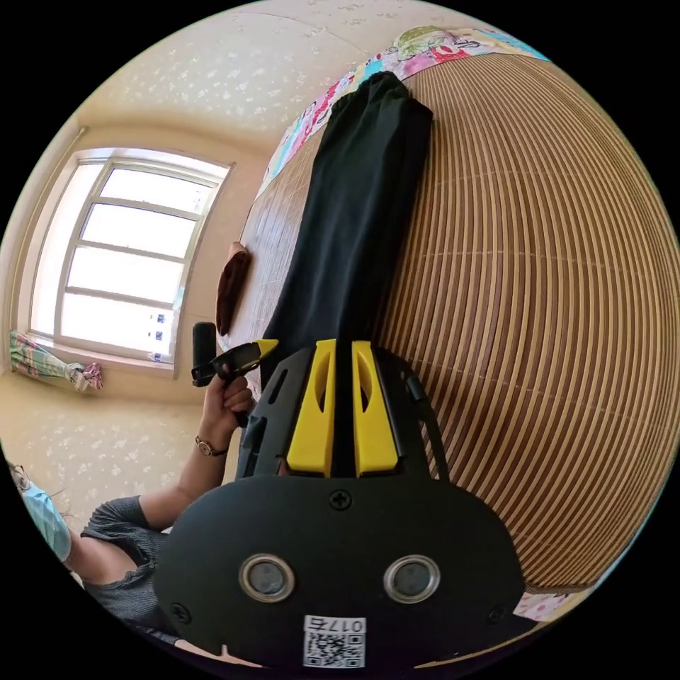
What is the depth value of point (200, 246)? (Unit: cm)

121.7 cm

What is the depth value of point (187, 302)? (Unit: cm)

129.5 cm

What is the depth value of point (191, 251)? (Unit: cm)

122.9 cm

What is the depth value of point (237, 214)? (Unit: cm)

127.3 cm

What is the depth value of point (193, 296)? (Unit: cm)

131.0 cm

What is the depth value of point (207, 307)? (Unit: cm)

139.5 cm

